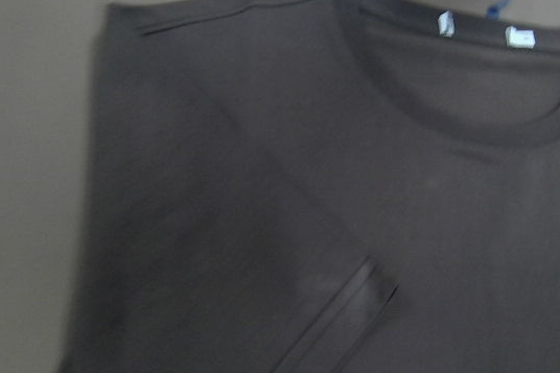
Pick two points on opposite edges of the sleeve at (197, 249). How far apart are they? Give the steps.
True span ~ 15.6 cm
Edge pixels: (85, 225), (393, 293)
Span in pixels = sqrt((393 - 85)**2 + (293 - 225)**2) = 315 px
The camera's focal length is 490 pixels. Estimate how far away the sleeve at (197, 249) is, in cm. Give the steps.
Distance = focal length * true span / span in pixels = 490 * 15.6 / 315 = 24.3 cm
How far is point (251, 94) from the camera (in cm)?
27.2
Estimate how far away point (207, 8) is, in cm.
28.1
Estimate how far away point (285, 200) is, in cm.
25.8
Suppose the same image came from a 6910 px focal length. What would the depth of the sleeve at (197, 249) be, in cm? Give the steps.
Distance = focal length * true span / span in pixels = 6910 * 15.6 / 315 = 342.2 cm
